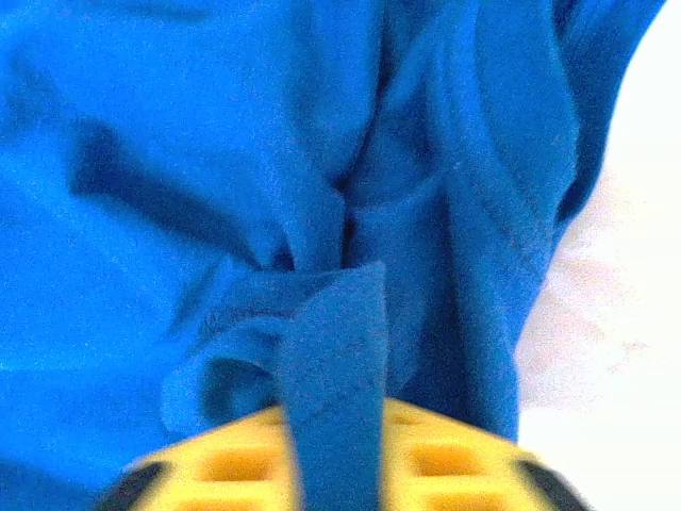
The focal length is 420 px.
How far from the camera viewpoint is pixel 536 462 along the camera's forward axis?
0.209 feet

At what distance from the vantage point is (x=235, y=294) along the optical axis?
0.124 meters

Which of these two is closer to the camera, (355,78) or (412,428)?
(412,428)

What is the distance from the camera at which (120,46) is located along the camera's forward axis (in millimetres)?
128

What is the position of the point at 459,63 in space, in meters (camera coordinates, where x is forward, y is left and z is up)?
(0.114, -0.032, 0.054)

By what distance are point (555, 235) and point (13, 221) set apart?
171 mm

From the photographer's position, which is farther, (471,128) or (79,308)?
(79,308)

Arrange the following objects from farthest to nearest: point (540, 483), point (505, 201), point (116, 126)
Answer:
1. point (116, 126)
2. point (505, 201)
3. point (540, 483)

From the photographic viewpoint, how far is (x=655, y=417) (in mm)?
117

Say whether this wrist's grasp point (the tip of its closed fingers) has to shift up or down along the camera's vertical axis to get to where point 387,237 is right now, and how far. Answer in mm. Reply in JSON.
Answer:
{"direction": "up", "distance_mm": 41}

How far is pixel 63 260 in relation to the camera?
137 millimetres

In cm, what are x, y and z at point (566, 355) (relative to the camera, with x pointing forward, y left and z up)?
(12.2, -6.7, -2.8)

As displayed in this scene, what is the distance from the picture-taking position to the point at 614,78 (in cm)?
11.0

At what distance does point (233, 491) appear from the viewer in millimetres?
58

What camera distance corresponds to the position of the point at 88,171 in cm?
12.9

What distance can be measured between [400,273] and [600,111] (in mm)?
70

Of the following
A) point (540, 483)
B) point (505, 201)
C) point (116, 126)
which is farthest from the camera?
point (116, 126)

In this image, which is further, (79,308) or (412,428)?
(79,308)

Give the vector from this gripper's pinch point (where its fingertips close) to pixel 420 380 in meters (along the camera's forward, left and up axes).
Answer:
(0.024, -0.022, 0.001)

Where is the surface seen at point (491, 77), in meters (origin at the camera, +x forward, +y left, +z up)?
(0.113, -0.041, 0.050)

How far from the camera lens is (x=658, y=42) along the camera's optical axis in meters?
0.117

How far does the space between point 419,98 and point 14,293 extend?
0.477 feet

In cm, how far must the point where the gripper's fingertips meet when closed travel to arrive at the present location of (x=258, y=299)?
4.3

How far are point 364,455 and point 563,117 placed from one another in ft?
0.317

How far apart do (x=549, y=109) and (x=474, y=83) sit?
21mm

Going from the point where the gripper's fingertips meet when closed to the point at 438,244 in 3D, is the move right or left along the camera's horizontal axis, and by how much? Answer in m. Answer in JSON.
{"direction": "right", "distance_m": 0.027}

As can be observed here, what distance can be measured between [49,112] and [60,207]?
0.107 feet
